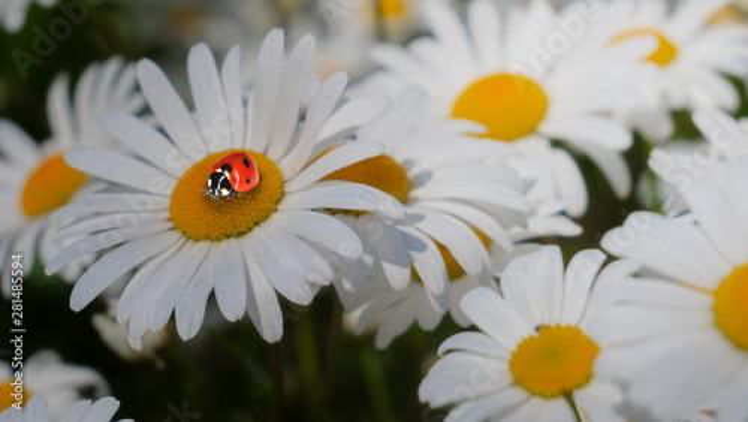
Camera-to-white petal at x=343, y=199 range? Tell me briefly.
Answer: The camera is 15.5 cm from the white petal at x=343, y=199.
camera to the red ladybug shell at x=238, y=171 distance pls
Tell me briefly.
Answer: It's 16.2 cm away.
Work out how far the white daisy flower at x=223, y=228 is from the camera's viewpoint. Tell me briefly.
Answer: About 16.4 cm.
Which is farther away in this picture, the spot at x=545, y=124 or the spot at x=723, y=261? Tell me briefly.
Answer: The spot at x=545, y=124 is the more distant one.
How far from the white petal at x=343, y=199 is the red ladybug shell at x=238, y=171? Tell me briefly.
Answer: Close to 1.7 cm.
